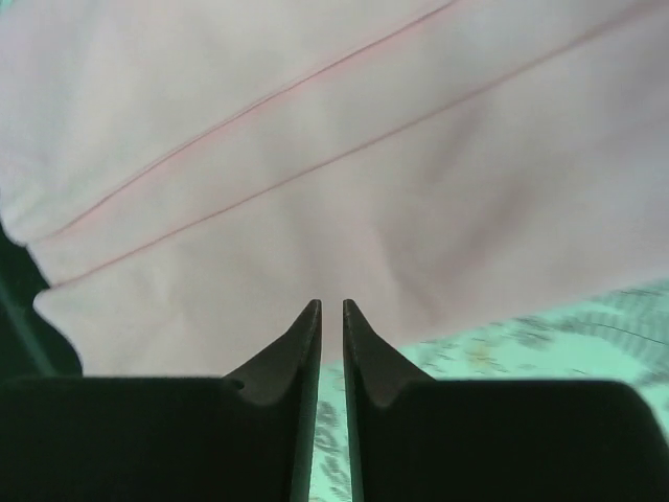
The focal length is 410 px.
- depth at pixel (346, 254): 20.4 cm
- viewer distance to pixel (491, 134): 16.9 cm
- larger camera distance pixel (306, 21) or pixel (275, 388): pixel (306, 21)
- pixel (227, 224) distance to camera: 21.8 cm
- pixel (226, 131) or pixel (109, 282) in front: pixel (226, 131)
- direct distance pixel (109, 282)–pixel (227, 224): 9.8 cm
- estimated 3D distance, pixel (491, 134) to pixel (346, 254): 8.5 cm
